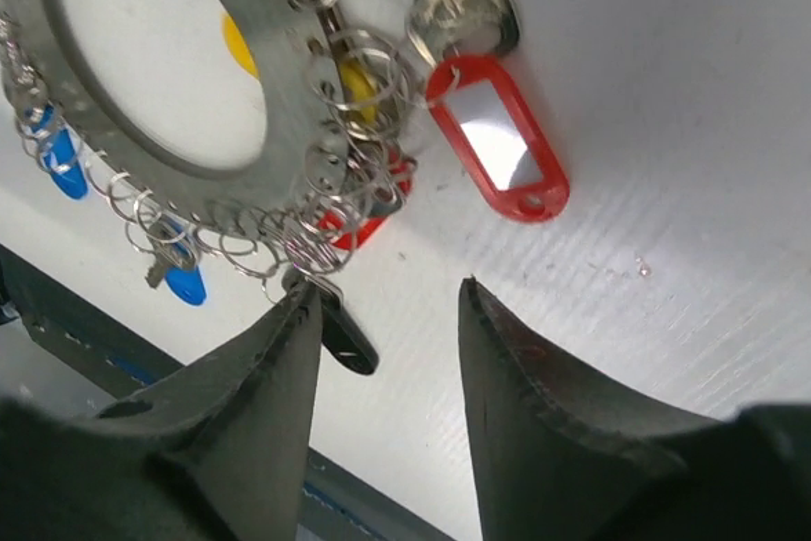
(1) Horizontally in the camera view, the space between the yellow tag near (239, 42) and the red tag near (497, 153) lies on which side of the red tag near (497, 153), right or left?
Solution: Left
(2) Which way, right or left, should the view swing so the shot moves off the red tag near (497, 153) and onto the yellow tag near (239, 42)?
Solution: Left
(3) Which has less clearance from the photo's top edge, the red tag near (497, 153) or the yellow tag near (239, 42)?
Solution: The yellow tag
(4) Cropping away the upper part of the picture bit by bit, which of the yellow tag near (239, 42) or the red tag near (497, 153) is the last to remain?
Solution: The red tag
